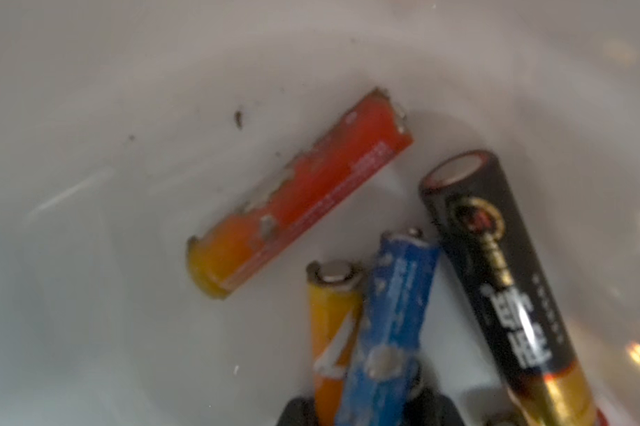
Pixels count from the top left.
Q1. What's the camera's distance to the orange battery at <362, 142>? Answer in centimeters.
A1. That's 8.0 centimeters.

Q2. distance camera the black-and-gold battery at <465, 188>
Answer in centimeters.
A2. Roughly 7.7 centimeters.

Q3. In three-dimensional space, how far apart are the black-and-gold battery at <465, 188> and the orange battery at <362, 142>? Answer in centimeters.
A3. About 1.9 centimeters, straight-line.

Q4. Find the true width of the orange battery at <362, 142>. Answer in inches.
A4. Maybe 0.4 inches.

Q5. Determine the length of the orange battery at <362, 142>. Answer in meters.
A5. Approximately 0.048 meters.

